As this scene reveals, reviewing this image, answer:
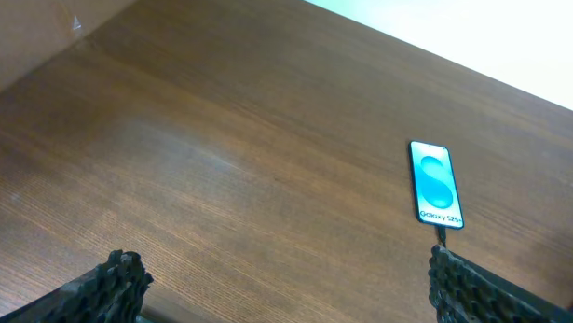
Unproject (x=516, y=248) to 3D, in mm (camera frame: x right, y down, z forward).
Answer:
(369, 140, 476)

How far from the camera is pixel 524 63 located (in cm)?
68.1

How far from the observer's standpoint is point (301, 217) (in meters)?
0.439

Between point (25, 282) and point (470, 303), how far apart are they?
0.442 metres

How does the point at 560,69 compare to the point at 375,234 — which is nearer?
the point at 375,234

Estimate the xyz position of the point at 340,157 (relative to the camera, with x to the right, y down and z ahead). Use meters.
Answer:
(0.091, -0.007, 0.511)

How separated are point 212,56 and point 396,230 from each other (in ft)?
1.493

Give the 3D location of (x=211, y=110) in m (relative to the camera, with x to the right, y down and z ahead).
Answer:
(-0.126, -0.086, 0.515)

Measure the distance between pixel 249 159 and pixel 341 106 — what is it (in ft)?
0.708

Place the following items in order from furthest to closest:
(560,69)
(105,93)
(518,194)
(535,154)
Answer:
(560,69) > (535,154) > (518,194) > (105,93)

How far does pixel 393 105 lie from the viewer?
0.605 m

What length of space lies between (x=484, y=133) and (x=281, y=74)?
43.3 centimetres

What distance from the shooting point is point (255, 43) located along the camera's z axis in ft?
2.070

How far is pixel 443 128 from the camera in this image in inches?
23.52

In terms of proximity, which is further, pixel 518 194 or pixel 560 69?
pixel 560 69

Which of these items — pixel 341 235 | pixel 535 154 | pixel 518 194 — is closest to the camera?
pixel 341 235

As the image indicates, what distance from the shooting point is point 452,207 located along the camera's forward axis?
0.489 m

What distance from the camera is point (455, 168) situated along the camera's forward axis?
54.4 centimetres

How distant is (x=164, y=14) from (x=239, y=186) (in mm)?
429

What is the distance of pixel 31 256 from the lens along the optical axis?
35.4cm

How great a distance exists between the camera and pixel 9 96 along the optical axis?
0.459m

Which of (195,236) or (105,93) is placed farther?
(105,93)

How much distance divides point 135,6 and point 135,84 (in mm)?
228
